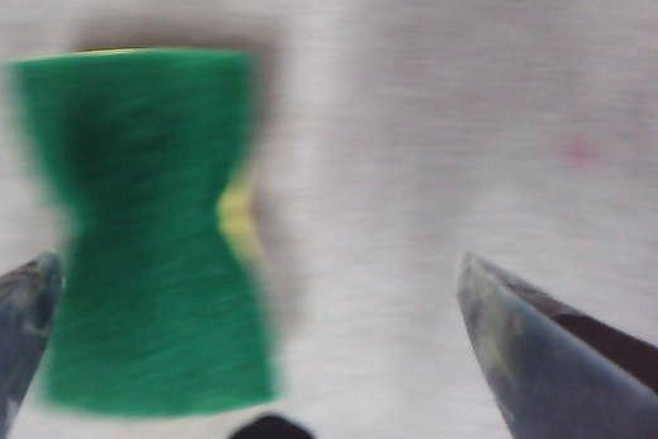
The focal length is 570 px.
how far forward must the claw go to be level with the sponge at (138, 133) 3.0 centimeters.
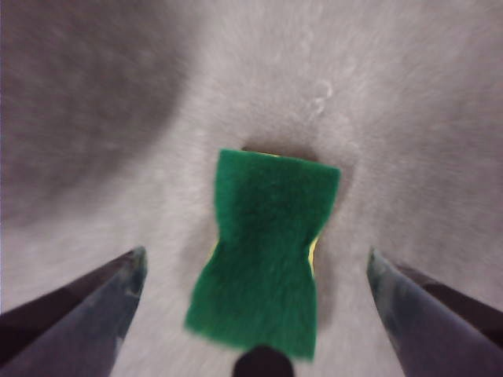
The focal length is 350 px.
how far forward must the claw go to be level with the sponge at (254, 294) 3.4 centimeters.
